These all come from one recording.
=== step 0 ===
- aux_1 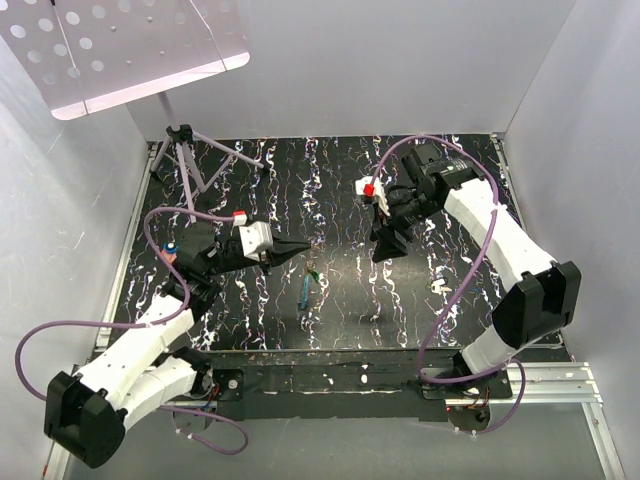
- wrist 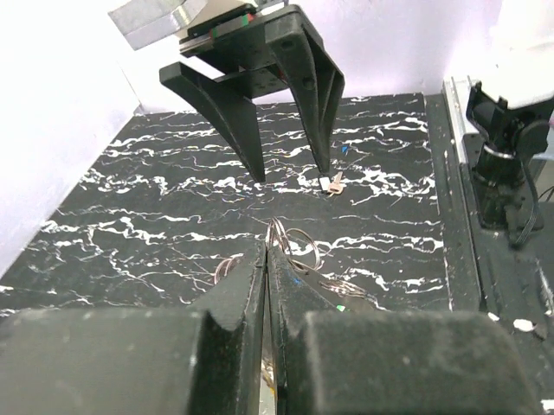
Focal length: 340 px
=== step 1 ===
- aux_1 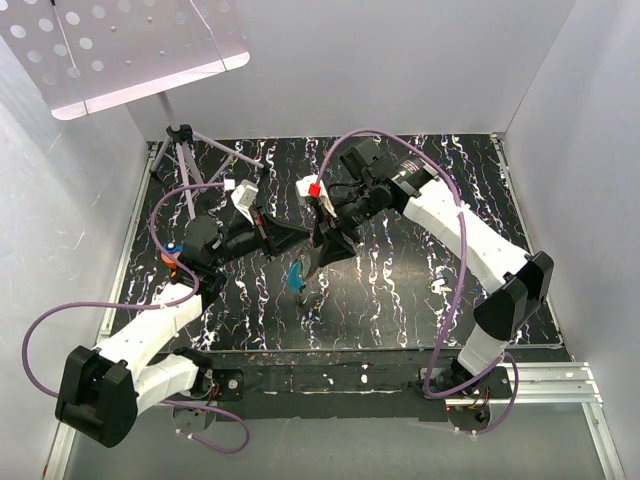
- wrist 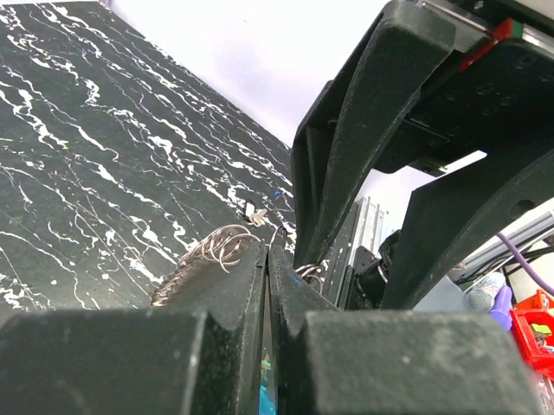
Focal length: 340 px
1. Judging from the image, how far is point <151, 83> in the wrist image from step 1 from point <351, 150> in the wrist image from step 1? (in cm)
62.0
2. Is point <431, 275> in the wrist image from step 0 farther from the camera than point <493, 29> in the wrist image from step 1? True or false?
true
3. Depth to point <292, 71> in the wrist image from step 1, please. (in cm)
71.3
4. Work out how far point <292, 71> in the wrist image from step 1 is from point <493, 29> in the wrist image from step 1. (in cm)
65.0
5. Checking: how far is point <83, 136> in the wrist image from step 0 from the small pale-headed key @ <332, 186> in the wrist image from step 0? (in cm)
56.8
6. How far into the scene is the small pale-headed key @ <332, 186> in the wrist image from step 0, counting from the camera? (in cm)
55.4
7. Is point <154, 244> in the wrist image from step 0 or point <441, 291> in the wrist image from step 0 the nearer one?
point <441, 291> in the wrist image from step 0
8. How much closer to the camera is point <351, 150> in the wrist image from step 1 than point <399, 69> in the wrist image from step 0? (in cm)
55.9
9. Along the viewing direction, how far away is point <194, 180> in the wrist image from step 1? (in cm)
54.4
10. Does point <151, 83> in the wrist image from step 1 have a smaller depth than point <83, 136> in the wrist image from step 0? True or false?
true
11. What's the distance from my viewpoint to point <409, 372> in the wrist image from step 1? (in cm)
3.0
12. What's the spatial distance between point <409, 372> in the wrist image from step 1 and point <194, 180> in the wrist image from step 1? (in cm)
53.5
